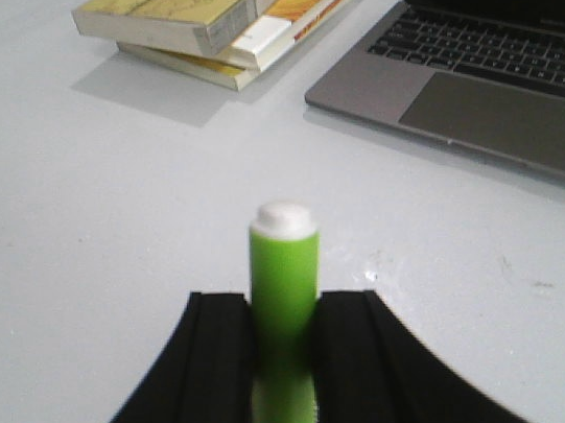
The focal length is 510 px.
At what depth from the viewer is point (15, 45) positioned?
20.60 inches

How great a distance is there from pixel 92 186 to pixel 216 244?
0.112 meters

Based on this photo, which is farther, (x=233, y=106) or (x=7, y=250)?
(x=233, y=106)

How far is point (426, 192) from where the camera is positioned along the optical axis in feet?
1.157

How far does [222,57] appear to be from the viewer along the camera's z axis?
0.441 metres

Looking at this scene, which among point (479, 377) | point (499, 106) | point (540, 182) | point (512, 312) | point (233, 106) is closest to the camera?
point (479, 377)

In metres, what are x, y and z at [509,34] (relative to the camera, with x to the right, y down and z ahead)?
(0.210, -0.164, 0.478)

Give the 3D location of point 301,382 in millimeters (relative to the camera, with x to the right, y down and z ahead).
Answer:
(4, 37, 115)

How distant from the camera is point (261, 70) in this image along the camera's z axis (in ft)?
1.448

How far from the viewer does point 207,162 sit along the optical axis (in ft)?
1.260

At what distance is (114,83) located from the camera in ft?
1.529

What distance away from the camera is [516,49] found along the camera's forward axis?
45.7 centimetres

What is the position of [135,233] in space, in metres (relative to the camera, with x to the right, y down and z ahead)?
(-0.097, 0.014, 0.337)

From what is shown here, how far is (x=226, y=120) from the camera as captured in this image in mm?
419

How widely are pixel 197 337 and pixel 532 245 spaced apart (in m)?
0.277

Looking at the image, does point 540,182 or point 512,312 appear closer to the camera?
point 512,312

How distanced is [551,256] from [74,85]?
16.06 inches

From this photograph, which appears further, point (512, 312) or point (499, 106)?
point (499, 106)

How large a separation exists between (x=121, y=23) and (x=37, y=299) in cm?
24.9

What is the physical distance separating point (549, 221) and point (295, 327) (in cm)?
27.8

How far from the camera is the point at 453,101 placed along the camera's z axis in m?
0.407

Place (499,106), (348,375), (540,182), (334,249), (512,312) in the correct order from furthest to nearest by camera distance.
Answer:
(499,106) > (540,182) > (334,249) > (512,312) > (348,375)

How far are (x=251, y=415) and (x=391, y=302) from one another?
8.44 inches
